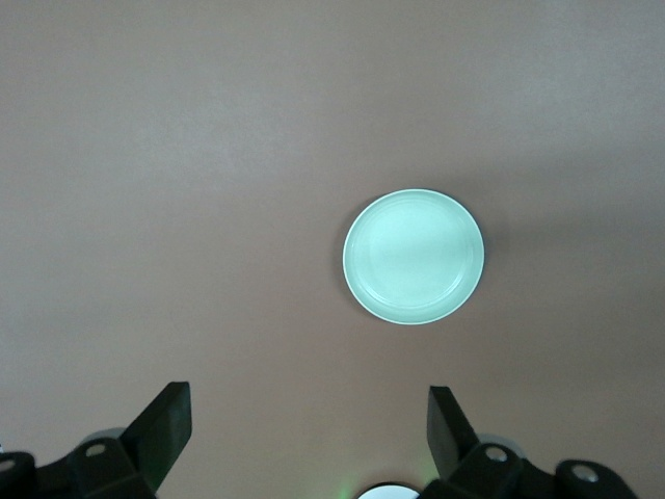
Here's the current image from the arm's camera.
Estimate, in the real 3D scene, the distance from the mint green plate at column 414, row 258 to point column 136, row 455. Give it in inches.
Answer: 20.2
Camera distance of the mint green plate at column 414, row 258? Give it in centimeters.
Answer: 59.3
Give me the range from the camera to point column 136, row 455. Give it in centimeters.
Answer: 11.3
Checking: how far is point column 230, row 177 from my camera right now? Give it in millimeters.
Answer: 577
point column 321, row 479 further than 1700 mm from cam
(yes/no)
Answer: no
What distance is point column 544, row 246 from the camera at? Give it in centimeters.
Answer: 58.9
